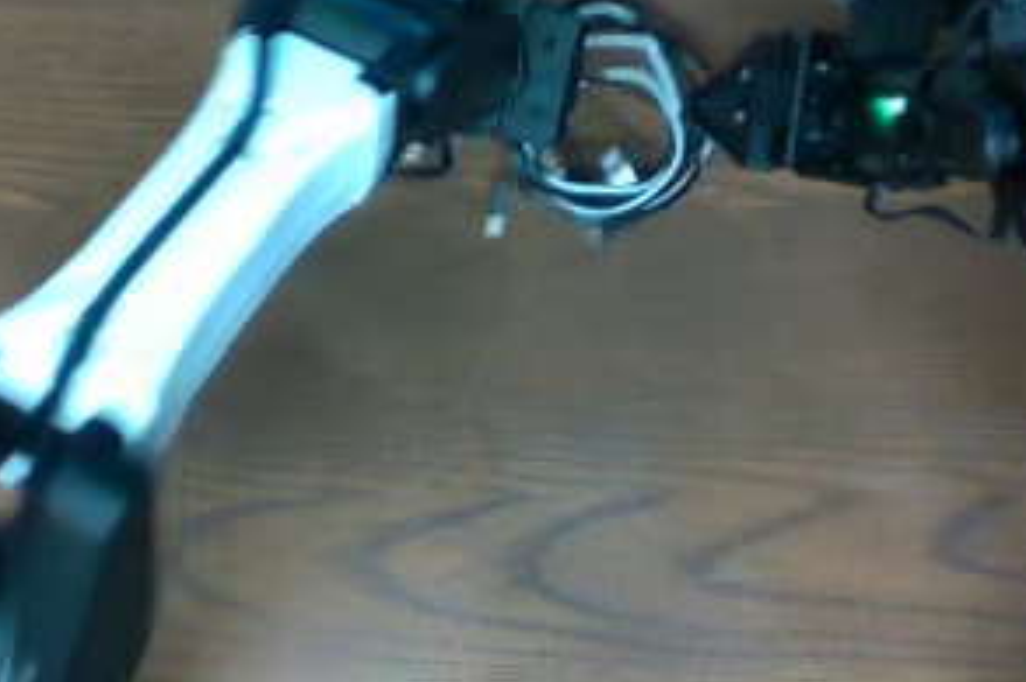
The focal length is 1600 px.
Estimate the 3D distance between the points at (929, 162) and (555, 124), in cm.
17.1
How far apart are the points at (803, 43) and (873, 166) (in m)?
0.067
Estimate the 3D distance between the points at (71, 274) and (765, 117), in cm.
38.8
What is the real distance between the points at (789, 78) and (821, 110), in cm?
2.5
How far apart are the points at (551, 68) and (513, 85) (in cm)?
2.4
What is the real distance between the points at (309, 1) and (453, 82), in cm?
6.6
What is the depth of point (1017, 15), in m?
0.650
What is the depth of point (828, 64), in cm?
75.1
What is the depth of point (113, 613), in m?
0.481
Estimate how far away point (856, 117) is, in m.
0.744
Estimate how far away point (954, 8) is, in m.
0.684
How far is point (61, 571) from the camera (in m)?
0.466
